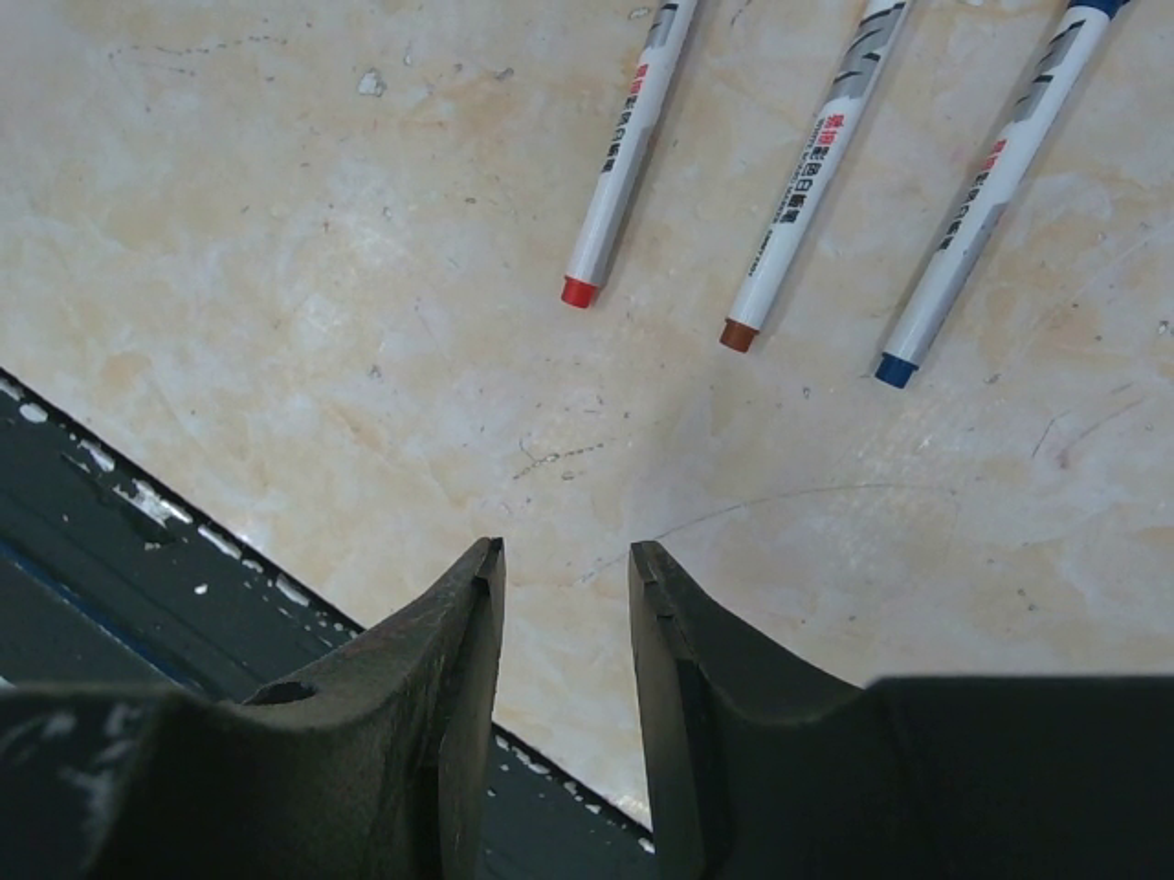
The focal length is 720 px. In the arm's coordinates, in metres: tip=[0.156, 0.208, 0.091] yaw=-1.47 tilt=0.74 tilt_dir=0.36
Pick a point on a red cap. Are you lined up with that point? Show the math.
Red cap: pixel (576, 294)
Where the gripper would land if it went straight down: (630, 469)
Offset right in the image ≈ -0.016 m
Offset up in the image ≈ 0.054 m
Image right, in the arm's axes = (cos(yaw), sin(yaw)) = (cos(-1.47), sin(-1.47)) = (0.101, -0.995)
Image up, in the arm's axes = (-sin(yaw), cos(yaw)) = (0.995, 0.101)
Move = offset right * image right + offset up * image up = -0.016 * (0.101, -0.995) + 0.054 * (0.995, 0.101) = (0.052, 0.021) m
Target = tip + move = (0.156, 0.208) + (0.052, 0.021) = (0.208, 0.229) m
Distance to move = sqrt(0.052^2 + 0.021^2) = 0.056 m
Lined up (within 0.02 m)? 0.056 >= 0.02, so no
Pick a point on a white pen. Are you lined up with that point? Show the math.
White pen: pixel (1024, 147)
Where the gripper would land if it went straight down: (630, 469)
Offset right in the image ≈ 0.101 m
Offset up in the image ≈ 0.089 m
Image right, in the arm's axes = (cos(yaw), sin(yaw)) = (cos(-1.47), sin(-1.47)) = (0.101, -0.995)
Image up, in the arm's axes = (-sin(yaw), cos(yaw)) = (0.995, 0.101)
Move = offset right * image right + offset up * image up = 0.101 * (0.101, -0.995) + 0.089 * (0.995, 0.101) = (0.099, -0.092) m
Target = tip + move = (0.156, 0.208) + (0.099, -0.092) = (0.255, 0.116) m
Distance to move = sqrt(0.099^2 + (-0.092)^2) = 0.135 m
Lined up (within 0.02 m)? 0.135 >= 0.02, so no
